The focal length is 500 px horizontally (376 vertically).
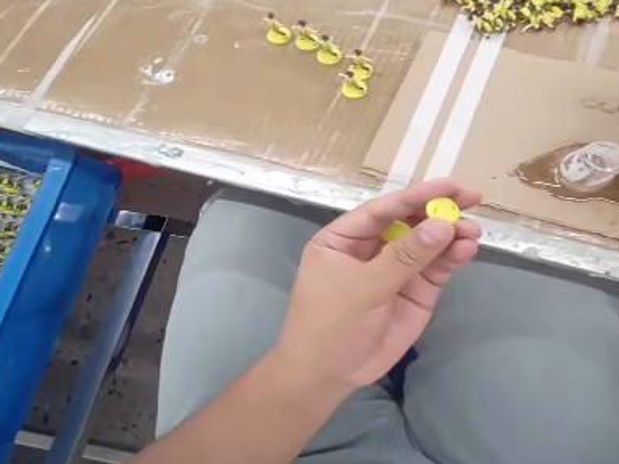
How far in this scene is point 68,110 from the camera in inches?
14.76

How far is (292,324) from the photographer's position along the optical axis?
0.847 feet

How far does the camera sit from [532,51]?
32.1 cm

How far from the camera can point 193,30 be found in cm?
36.5

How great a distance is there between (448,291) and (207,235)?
0.692 ft

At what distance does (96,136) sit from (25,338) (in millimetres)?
316

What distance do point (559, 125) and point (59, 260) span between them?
1.748ft

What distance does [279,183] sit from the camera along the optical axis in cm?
33.9

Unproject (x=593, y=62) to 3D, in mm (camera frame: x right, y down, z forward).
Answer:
(201, -158, 313)

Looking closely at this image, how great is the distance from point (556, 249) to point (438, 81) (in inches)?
6.61

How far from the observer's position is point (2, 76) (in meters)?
0.384

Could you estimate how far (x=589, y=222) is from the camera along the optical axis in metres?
0.302

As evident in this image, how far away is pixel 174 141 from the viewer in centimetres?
35.8

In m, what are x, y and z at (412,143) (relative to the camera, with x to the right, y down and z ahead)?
(0.070, -0.079, 0.323)

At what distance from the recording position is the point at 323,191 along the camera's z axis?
33.5cm

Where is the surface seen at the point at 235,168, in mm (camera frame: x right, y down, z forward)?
(-50, -60, 347)
